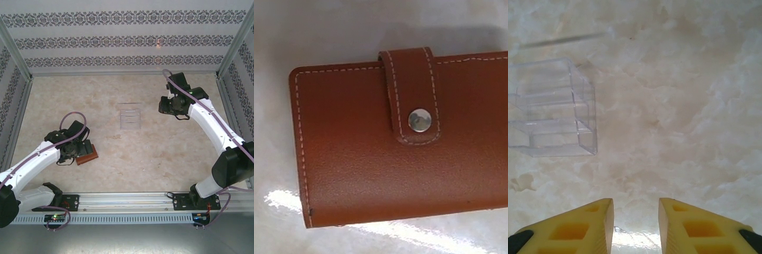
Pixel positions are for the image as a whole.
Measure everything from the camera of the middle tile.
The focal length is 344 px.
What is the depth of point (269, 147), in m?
0.168
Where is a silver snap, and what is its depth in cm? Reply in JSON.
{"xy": [420, 120], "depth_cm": 14.2}
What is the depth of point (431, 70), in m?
0.143
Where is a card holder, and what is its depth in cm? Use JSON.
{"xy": [410, 156], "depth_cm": 14.7}
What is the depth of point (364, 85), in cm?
14.4
